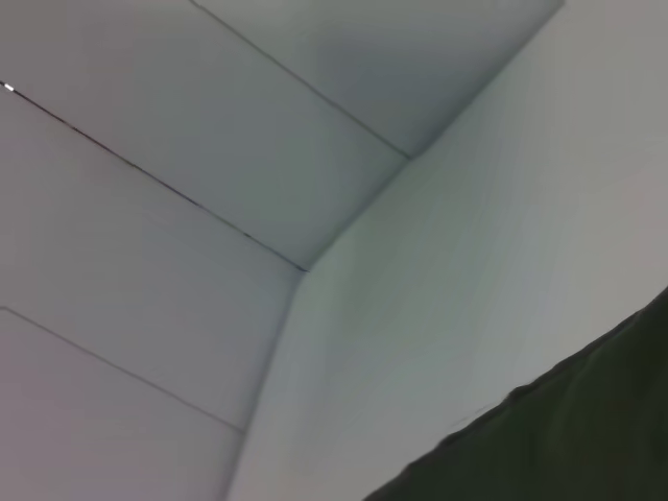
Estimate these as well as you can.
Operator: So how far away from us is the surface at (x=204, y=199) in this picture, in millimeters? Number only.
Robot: 1228
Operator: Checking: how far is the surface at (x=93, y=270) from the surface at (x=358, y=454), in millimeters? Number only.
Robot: 634
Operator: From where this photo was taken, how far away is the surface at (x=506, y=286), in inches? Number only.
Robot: 22.6
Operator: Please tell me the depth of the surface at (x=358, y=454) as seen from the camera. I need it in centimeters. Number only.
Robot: 64.9
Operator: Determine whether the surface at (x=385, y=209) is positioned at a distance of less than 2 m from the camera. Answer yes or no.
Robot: Yes.
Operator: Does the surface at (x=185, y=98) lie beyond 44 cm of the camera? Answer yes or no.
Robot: Yes.
